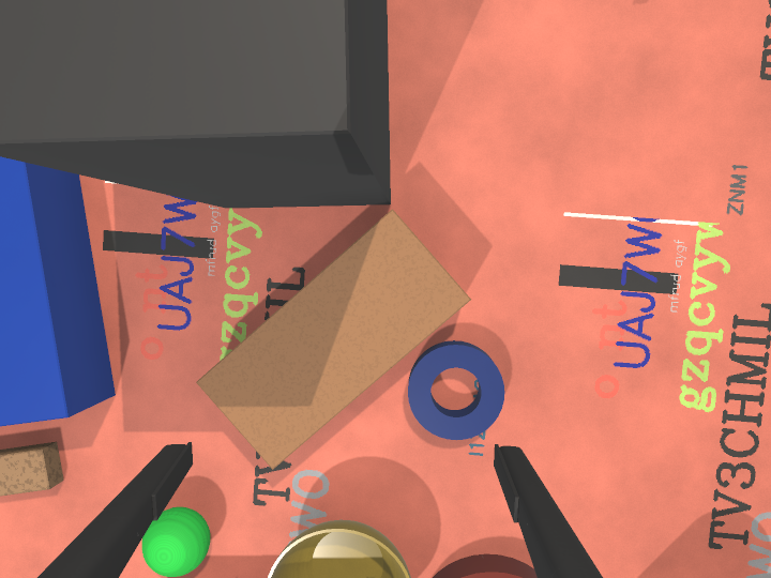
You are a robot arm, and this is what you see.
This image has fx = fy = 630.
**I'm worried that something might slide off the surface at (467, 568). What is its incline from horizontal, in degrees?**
90°

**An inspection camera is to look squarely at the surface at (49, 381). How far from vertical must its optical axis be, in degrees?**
0°

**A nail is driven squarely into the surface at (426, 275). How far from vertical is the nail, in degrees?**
0°

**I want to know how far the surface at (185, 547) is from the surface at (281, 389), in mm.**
122mm

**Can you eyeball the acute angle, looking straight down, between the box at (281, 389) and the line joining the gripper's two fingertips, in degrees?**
42°

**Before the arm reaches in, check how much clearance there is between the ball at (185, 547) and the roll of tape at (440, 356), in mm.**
156mm

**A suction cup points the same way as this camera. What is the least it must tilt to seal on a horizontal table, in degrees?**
4°

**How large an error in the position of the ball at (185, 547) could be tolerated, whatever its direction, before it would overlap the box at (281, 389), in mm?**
70mm

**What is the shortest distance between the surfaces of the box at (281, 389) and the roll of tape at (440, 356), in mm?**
11mm

